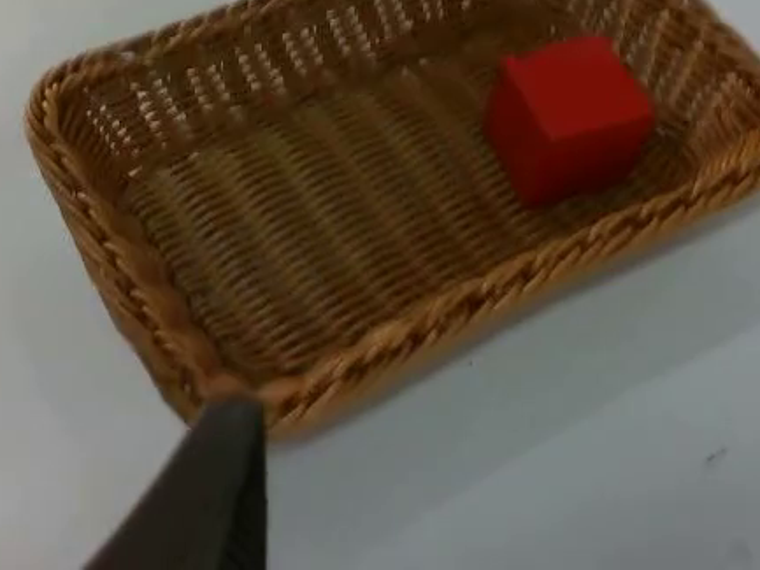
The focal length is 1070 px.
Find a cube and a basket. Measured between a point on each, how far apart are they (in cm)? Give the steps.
Cube: pixel (569, 114), depth ≈ 44.1 cm
Basket: pixel (297, 220), depth ≈ 47.3 cm
Difference in the image plane ≈ 12.1 cm
Depth difference = 47.3 - 44.1 = 3.2 cm
Straight-line distance = sqrt(difference in the image plane^2 + depth difference^2) = sqrt(12.1^2 + 3.2^2) = 12.5 cm
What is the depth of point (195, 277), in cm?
45.4
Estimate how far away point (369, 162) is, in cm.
49.1
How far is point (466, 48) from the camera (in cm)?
53.7
